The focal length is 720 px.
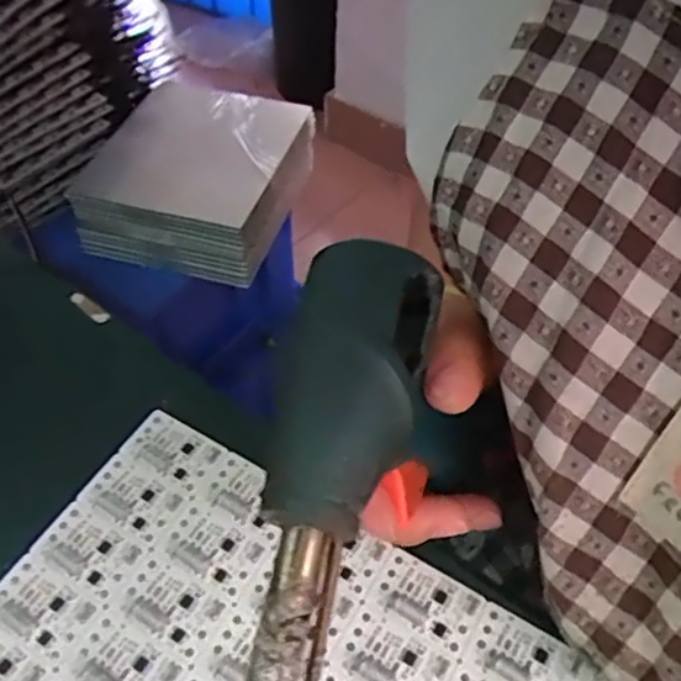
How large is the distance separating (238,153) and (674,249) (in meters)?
0.753

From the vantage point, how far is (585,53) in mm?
208

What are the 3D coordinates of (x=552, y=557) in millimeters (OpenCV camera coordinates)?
(67, 68, 226)

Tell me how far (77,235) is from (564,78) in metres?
0.755

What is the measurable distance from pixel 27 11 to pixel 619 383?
79.7 centimetres

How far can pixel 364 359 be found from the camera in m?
0.197

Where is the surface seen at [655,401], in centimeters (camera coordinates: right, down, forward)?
(9.0, 1.8, 20.5)

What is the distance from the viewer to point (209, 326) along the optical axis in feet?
2.881

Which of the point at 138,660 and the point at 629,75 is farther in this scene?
the point at 138,660

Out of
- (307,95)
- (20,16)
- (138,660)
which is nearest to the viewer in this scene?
(138,660)

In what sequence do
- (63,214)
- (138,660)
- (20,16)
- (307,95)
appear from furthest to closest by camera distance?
(307,95) > (63,214) > (20,16) > (138,660)

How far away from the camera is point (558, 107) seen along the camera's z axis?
0.688ft

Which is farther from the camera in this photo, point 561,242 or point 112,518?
point 112,518

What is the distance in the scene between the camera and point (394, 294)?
20.7 centimetres

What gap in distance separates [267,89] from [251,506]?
1.814 metres

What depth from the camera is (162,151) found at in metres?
0.878

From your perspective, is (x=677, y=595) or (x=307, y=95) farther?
(x=307, y=95)

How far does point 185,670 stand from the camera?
24.9 cm

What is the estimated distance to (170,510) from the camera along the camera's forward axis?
28.5 cm

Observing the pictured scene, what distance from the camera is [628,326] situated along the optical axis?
20.4 centimetres

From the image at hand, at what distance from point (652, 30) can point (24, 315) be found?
11.66 inches

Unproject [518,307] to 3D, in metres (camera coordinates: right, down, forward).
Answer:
(0.053, -0.010, 0.214)
